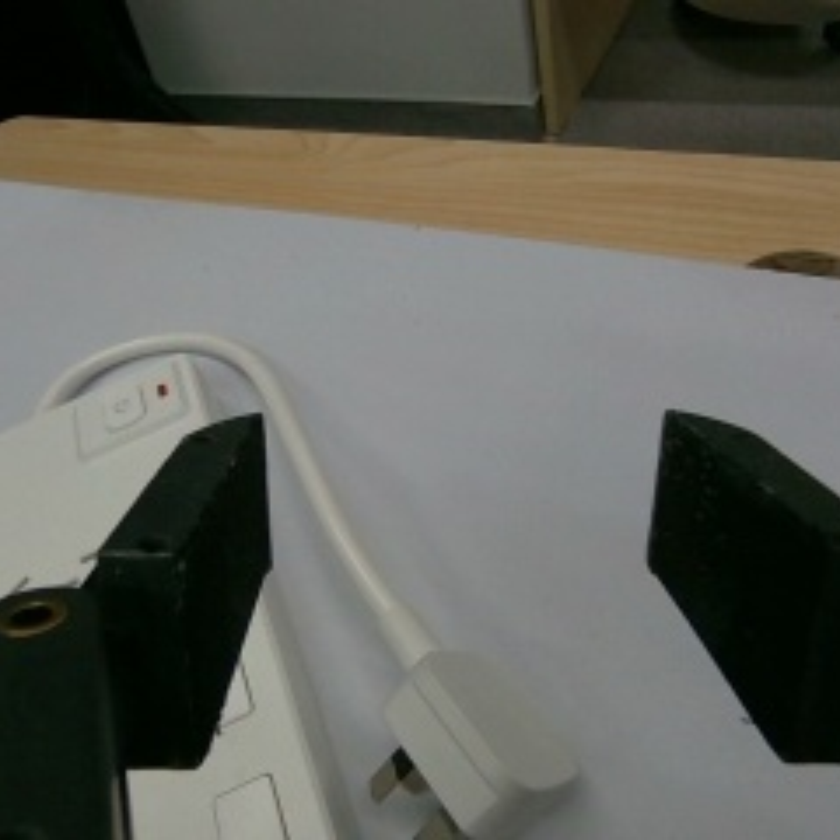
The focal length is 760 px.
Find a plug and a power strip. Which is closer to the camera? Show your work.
Plug: pixel (484, 754), depth ≈ 14.6 cm
Power strip: pixel (57, 477), depth ≈ 23.8 cm
Compare the depths: 14.6 < 23.8
Answer: plug
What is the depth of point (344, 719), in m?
0.20
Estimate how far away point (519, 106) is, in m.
1.41
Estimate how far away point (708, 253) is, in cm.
30.1
